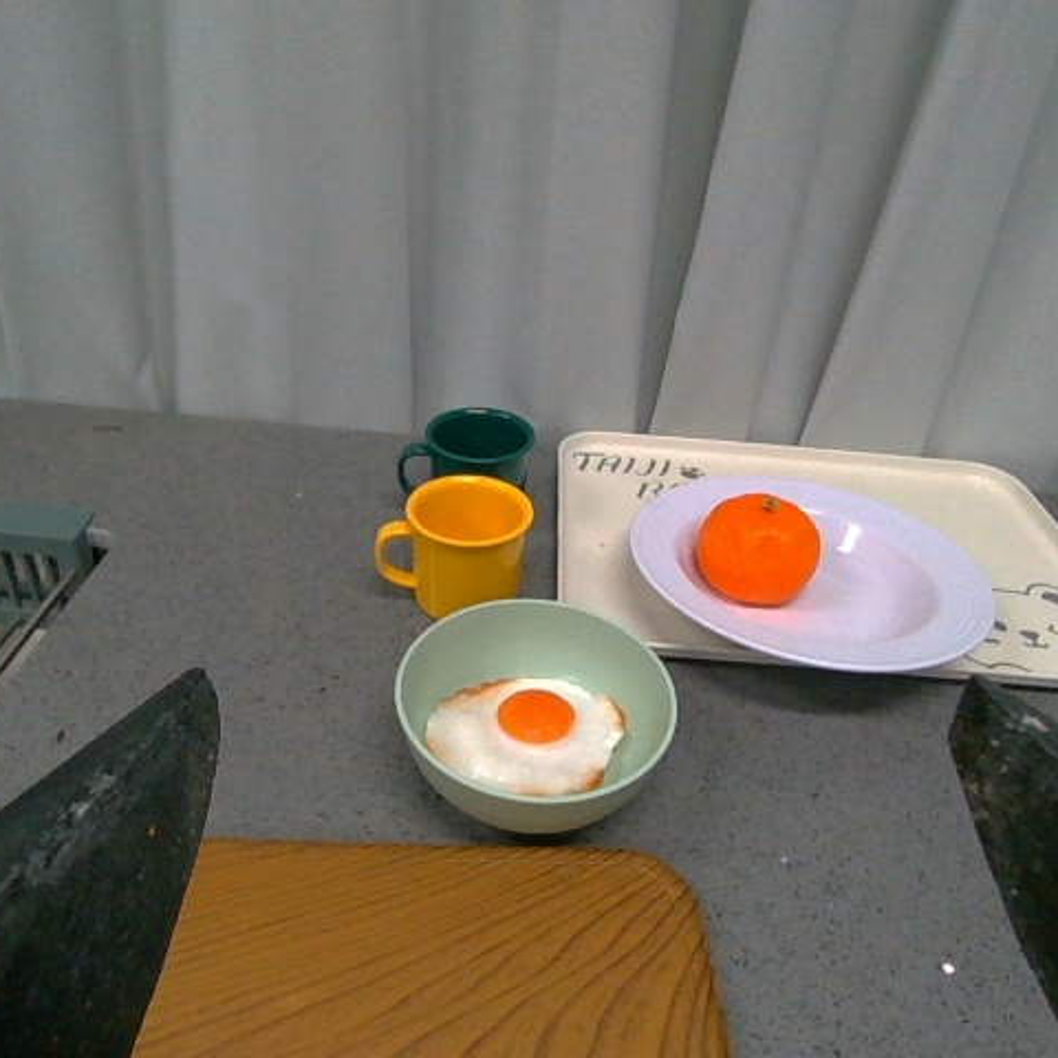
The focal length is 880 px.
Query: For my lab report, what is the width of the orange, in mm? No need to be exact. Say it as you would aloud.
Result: seventy-six millimetres
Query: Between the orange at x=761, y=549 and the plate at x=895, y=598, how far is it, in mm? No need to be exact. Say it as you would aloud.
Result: one hundred twenty-four millimetres
